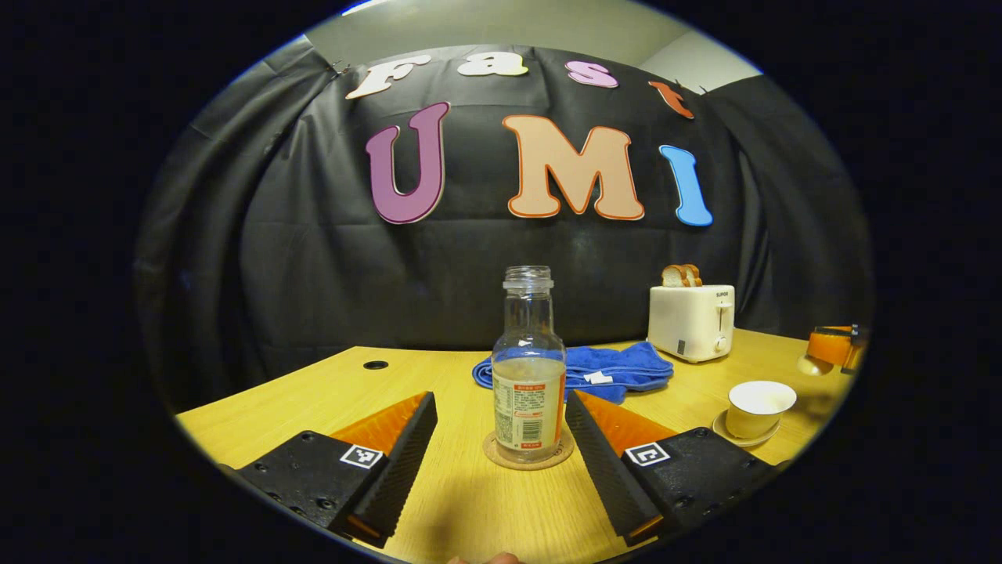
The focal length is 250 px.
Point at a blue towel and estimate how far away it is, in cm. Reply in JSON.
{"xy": [638, 370], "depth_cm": 33.0}
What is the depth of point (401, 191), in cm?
50.8
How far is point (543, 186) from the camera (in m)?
0.49
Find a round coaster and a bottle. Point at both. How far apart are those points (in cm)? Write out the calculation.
Round coaster: pixel (565, 445), depth ≈ 19.5 cm
Bottle: pixel (530, 353), depth ≈ 17.5 cm
Gap across the image ≈ 12.9 cm
Depth gap = 19.5 − 17.5 = 2.0 cm
Total distance = √(gap across the image² + depth gap²) = √(12.9² + 2.0²) = 13.1 cm
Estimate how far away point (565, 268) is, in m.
0.53
